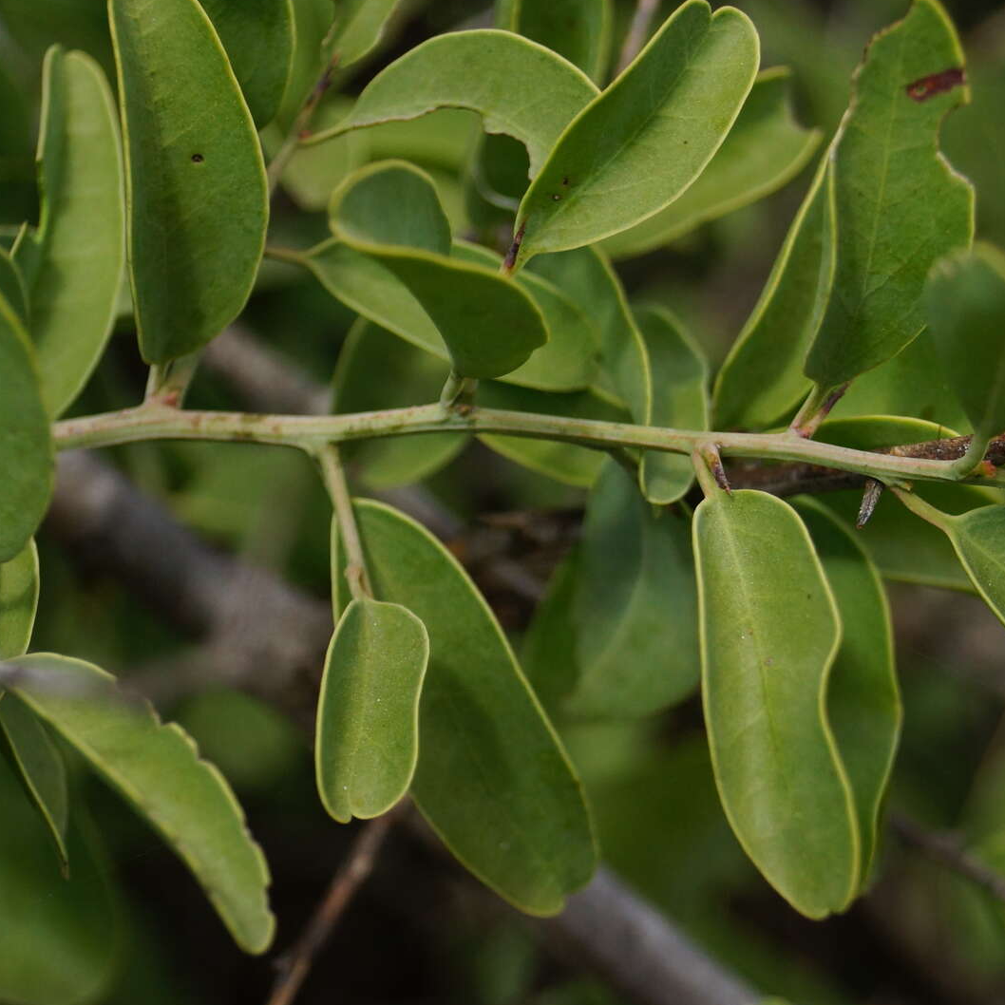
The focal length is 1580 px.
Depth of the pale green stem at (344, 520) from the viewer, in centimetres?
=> The camera is 12.3 cm from the pale green stem at (344, 520).
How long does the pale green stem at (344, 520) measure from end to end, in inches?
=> 0.5 in or so.
